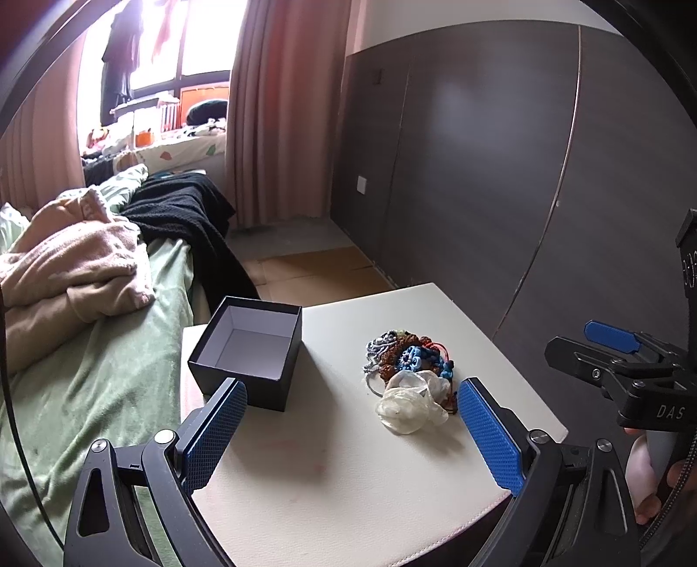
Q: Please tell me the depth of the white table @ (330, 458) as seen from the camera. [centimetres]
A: Roughly 23.6 cm.
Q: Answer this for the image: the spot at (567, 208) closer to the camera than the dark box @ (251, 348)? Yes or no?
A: no
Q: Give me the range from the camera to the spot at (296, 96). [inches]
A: 46.2 in.
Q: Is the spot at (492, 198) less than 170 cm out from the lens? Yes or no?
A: yes
